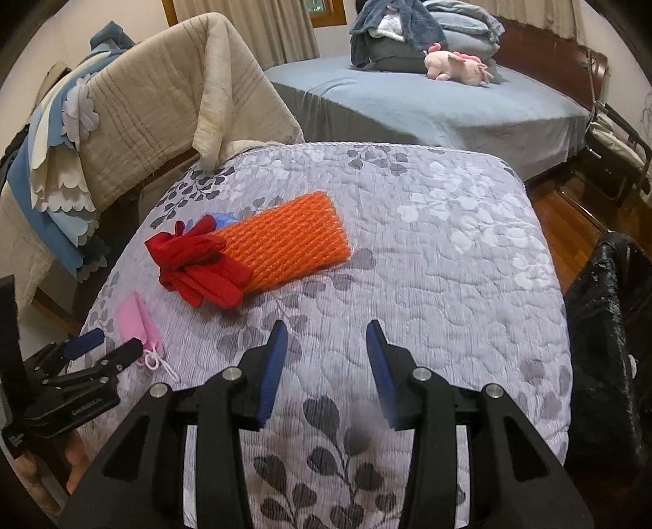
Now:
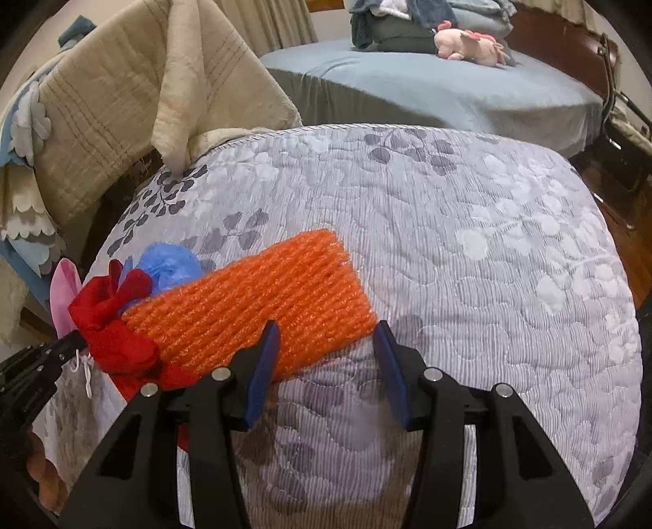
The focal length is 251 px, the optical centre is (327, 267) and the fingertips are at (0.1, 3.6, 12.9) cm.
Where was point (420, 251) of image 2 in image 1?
[373, 217]
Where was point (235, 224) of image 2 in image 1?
[261, 204]
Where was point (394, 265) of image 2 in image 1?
[357, 224]
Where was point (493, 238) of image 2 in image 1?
[422, 210]
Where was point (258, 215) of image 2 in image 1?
[276, 199]
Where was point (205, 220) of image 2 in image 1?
[238, 202]
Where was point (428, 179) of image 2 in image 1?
[385, 178]
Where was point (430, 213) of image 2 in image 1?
[383, 197]
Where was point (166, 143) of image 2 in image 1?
[206, 147]
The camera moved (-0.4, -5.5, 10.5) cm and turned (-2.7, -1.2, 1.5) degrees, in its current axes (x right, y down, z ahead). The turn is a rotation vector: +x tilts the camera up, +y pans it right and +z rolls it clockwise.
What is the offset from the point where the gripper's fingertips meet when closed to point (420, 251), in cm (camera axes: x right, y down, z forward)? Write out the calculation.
Same point in image 1: (373, 217)
Lens distortion: small
With the camera's turn undone = (373, 217) rotated by (2.7, 1.2, -1.5) degrees = (377, 203)
Parallax in y = 203 - 251 = -48 px
Pixels from centre = 203 - 267 = -64 px
Depth = (focal length · move down - pixels from centre · move ahead) / parallax = (251 · (-5.5) - (-64) · 10.5) / (-48) = (-1380.5 - (-672)) / (-48) = -708.5 / (-48) = 14.8 cm
Right of the camera ≈ 5.8 cm
Down from the camera ≈ -1.0 cm
From the fingertips = (right, down, depth) - fingertips = (5.8, -1.0, 14.8) - (0.1, 3.6, 12.9) = (5.7, -4.6, 1.9) cm
If I closed now, would that point be between the fingertips? no
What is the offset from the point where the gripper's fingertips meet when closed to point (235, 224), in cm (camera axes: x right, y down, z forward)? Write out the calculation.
Same point in image 1: (261, 204)
Lens distortion: small
With the camera's turn undone = (261, 204) rotated by (2.7, 1.2, -1.5) degrees = (264, 193)
Parallax in y = 193 - 224 = -31 px
Pixels from centre = 193 - 267 = -74 px
Depth = (focal length · move down - pixels from centre · move ahead) / parallax = (251 · (-5.5) - (-74) · 10.5) / (-31) = (-1380.5 - (-777)) / (-31) = -603.5 / (-31) = 19.5 cm
Right of the camera ≈ -7.5 cm
Down from the camera ≈ -3.5 cm
From the fingertips = (right, down, depth) - fingertips = (-7.5, -3.5, 19.5) - (0.1, 3.6, 12.9) = (-7.6, -7.1, 6.6) cm
If I closed now, would that point be between the fingertips? no
